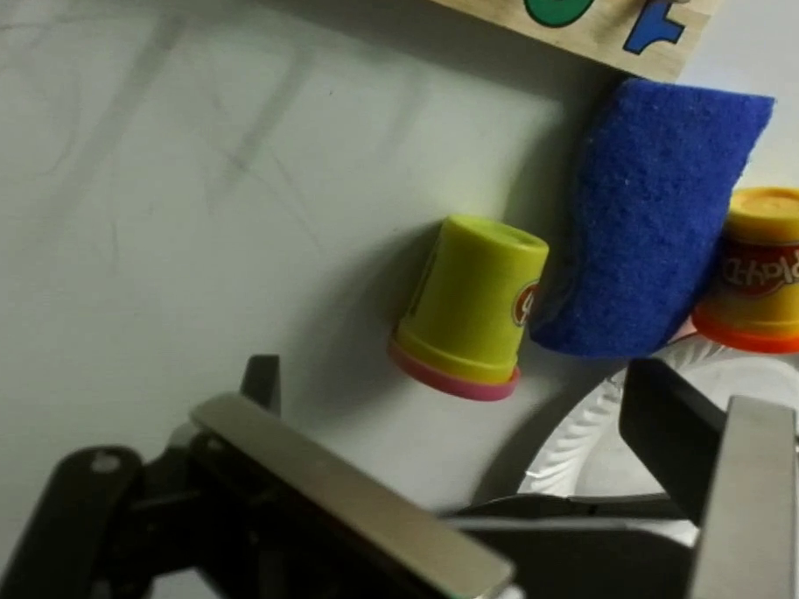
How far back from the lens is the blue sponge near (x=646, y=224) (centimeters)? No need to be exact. ~24 centimeters
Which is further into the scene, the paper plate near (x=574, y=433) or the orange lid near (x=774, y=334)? the paper plate
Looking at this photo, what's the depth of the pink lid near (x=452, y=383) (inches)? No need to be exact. ~9 inches
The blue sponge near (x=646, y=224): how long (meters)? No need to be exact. ~0.11 meters
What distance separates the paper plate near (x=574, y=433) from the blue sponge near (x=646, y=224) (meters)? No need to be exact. ~0.12 meters
